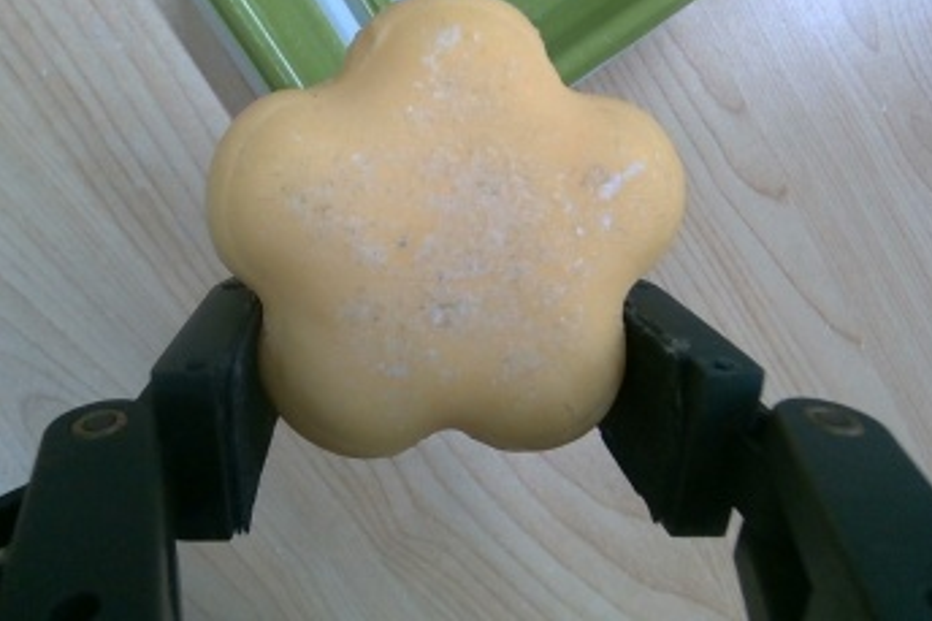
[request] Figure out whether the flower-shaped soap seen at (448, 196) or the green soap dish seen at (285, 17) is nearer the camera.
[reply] The flower-shaped soap.
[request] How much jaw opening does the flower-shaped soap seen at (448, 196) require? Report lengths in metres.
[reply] 0.059 m.
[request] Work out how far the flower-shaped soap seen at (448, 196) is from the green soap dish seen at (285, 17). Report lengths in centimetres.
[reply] 8.2 cm.
